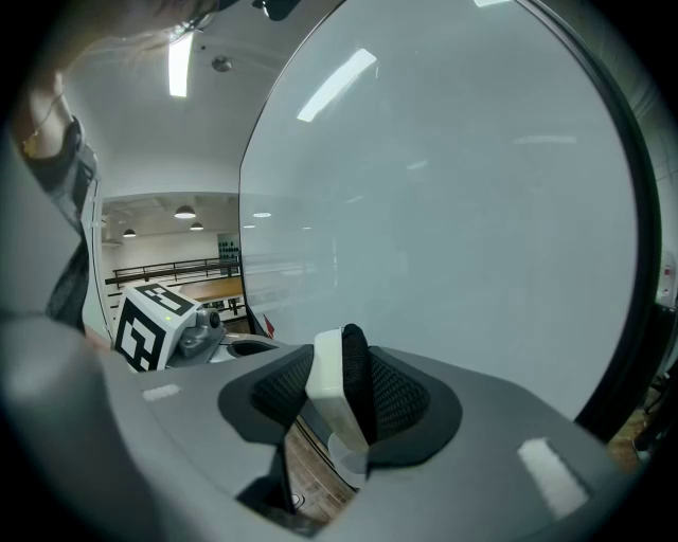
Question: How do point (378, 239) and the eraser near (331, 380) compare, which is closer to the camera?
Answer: eraser near (331, 380)

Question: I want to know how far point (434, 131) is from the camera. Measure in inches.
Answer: 3.2

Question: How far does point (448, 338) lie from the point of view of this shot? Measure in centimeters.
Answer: 9.7

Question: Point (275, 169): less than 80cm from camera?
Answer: yep

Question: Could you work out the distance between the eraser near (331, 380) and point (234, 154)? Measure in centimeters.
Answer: 307.7

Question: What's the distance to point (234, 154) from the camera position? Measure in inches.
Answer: 75.0

